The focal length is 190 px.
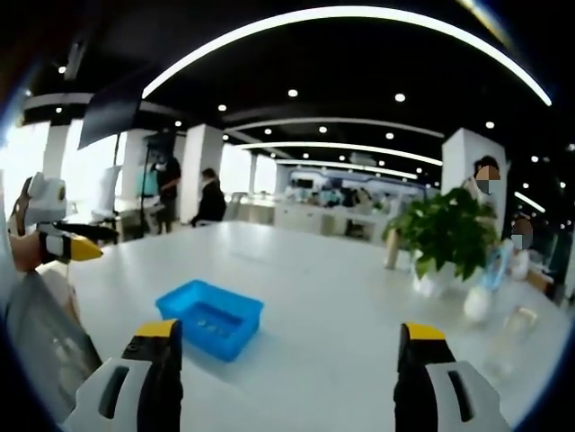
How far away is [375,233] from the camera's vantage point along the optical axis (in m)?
2.597

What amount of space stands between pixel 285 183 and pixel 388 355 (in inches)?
203.05

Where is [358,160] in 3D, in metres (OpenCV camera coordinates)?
(1.855, -1.890, 4.681)

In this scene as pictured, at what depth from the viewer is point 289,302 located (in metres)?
0.429

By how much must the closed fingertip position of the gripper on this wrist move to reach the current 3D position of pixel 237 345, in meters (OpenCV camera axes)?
(-0.084, 0.112, 0.122)

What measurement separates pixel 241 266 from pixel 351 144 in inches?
186.07

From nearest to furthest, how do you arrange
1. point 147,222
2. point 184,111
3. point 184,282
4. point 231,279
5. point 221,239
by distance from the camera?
point 184,282, point 231,279, point 221,239, point 147,222, point 184,111

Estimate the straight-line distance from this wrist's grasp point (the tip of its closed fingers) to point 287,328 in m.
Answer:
0.245

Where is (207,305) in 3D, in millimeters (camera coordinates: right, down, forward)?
(-175, 159, 361)

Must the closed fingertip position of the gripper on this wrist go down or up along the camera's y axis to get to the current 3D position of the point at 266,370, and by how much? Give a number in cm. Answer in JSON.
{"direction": "down", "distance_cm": 14.6}

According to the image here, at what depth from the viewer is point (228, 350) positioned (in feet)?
0.744

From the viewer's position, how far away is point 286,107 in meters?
2.950

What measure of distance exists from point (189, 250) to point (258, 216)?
310.4cm

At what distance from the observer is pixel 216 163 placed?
12.943 feet

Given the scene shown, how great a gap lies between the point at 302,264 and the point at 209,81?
3.018 metres

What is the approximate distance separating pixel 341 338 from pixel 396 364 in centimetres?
12.0

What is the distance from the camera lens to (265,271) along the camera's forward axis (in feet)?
1.933

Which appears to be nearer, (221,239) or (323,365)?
(323,365)

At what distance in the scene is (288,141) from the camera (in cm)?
474.3

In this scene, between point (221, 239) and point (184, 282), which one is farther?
point (221, 239)

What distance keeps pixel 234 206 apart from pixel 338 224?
9.282 feet

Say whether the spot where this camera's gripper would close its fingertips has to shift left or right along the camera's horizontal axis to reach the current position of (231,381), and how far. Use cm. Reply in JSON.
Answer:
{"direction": "left", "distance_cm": 8.6}

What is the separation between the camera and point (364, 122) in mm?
2981

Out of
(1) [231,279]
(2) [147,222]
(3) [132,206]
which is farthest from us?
(2) [147,222]

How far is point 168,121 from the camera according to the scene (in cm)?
320.9

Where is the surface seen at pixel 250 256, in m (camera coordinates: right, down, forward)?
(-0.149, 0.094, 0.703)
